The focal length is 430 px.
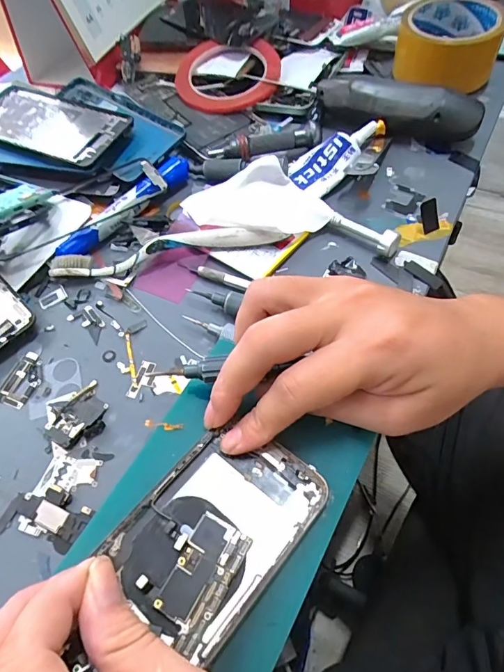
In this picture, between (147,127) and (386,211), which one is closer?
(386,211)

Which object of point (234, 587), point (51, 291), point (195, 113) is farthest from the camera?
point (195, 113)

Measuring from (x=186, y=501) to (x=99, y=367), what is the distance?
0.11 m

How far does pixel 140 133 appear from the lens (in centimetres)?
40.8

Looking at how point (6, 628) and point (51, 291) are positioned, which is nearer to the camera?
point (6, 628)

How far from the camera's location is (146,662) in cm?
15.6

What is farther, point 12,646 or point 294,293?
point 294,293

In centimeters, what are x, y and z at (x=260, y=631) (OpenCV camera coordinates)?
(0.3, 12.7, 18.4)

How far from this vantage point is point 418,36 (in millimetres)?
404

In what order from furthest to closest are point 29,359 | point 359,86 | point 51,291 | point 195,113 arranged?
point 195,113
point 359,86
point 51,291
point 29,359

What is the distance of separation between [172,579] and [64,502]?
0.08 m

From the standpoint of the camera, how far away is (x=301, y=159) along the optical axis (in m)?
0.37

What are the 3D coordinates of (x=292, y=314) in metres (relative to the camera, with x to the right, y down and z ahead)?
(0.019, -0.010, 0.205)

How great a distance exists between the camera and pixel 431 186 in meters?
0.35

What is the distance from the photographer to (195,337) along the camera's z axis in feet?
0.95

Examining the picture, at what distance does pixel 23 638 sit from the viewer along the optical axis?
14.0 cm

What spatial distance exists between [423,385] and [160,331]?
0.17 meters

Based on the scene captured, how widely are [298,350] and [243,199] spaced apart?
19.6cm

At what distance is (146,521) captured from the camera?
210 mm

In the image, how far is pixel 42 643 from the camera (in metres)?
0.14

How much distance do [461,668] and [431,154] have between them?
1.500ft

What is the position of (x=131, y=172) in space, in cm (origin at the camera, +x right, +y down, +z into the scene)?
(-10.6, -14.4, 37.7)

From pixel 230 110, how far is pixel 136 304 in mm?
245
